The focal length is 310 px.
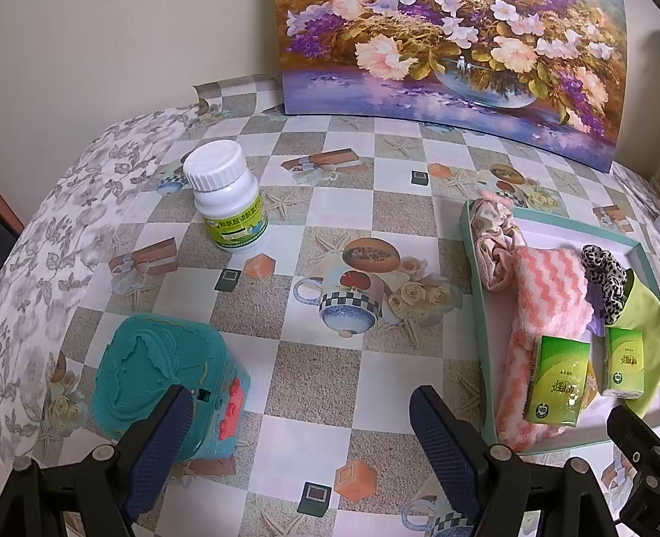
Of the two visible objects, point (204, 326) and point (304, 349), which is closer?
point (204, 326)

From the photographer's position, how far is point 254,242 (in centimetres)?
28.8

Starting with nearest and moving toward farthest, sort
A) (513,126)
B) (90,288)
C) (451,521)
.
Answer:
1. (451,521)
2. (90,288)
3. (513,126)

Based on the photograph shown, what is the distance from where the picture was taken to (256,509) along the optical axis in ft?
0.550

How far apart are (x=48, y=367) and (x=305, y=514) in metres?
0.314

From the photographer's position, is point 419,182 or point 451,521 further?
point 419,182

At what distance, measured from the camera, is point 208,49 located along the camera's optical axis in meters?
0.454

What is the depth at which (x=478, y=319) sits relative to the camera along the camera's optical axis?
0.234 meters

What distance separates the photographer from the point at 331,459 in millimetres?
190

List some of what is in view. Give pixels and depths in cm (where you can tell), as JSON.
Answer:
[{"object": "tabletop", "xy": [311, 378], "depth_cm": 22.6}, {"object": "teal toy box", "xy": [164, 378]}, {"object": "white pill bottle", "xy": [227, 195], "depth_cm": 23.7}]

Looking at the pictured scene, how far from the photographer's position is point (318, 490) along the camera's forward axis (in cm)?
17.6

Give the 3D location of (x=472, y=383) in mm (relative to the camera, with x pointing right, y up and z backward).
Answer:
(115, -87, -216)

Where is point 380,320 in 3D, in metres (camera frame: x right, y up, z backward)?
(0.041, -0.042, -0.251)

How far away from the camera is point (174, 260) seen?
0.976 feet

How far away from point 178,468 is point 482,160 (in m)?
0.485

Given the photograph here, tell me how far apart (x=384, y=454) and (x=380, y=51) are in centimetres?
48.4

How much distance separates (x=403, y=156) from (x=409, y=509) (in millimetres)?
377

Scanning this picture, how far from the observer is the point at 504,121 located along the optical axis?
0.397 m
